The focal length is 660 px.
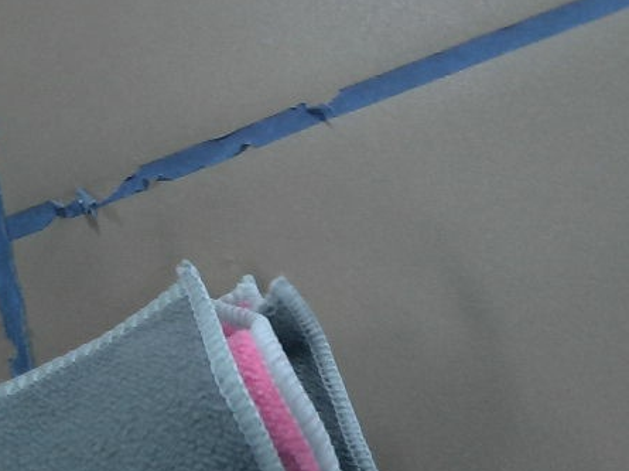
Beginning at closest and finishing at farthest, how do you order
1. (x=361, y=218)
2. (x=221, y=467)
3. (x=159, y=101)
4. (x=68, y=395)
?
(x=221, y=467) → (x=68, y=395) → (x=361, y=218) → (x=159, y=101)

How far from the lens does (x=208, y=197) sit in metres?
0.24

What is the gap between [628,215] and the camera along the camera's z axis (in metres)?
0.22

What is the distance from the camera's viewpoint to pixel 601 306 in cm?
21.8

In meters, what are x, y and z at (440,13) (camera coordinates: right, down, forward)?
(0.048, -0.084, 0.251)

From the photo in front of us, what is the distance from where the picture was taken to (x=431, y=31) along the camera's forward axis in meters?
0.25

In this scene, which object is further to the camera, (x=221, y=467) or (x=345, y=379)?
(x=345, y=379)

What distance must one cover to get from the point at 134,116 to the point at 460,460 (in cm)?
17.2

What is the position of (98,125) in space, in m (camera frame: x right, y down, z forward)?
(-0.085, -0.043, 0.256)

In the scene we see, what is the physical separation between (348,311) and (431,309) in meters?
0.03

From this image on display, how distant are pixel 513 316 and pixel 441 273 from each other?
0.03 metres

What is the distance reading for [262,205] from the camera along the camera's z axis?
0.24 m

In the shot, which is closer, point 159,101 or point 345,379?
point 345,379

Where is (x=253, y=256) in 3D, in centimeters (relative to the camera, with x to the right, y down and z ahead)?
(-2.2, 0.8, 23.5)

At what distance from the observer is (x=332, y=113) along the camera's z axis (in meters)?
0.25

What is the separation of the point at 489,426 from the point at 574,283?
55 millimetres

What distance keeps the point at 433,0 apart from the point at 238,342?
0.493ft

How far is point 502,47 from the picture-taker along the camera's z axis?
24.4cm

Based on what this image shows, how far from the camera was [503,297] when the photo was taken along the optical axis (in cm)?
22.2

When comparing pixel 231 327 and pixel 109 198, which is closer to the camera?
pixel 231 327

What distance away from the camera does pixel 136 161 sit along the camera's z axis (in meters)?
0.25

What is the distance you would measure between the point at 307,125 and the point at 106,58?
3.47 inches

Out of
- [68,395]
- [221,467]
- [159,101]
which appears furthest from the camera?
[159,101]
